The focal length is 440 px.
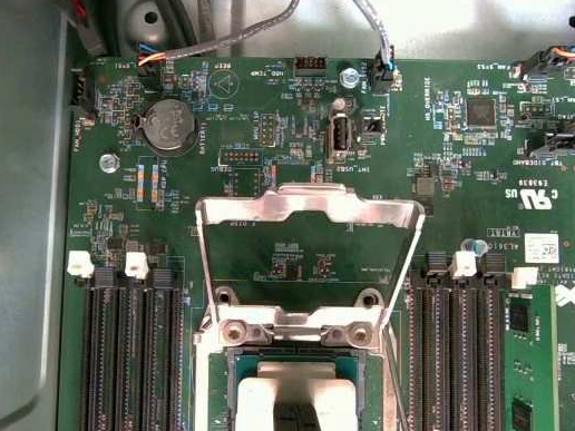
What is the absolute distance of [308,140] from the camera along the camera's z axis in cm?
17.6

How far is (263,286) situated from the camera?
6.61 inches

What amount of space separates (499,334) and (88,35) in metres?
0.19

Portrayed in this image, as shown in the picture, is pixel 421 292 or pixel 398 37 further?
pixel 398 37

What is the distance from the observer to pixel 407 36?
199 millimetres

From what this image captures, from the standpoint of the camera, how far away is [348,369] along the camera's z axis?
159mm

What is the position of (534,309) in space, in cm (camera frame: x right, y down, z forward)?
(8.2, 3.1, 14.8)

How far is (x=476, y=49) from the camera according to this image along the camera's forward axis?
19.9 centimetres

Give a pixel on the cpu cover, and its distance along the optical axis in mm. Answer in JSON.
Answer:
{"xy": [309, 203], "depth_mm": 117}

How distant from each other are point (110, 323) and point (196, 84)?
99 mm

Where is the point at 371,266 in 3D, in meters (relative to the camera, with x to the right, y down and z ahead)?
(0.032, 0.020, 0.170)

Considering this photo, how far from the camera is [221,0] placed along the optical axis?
201mm

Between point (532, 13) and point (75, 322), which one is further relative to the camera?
point (532, 13)

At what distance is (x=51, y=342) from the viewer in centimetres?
15.8

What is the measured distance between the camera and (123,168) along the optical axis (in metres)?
0.17

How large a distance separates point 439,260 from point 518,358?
0.147 ft

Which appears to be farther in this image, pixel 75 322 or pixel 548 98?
pixel 548 98

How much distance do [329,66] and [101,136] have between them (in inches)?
3.73
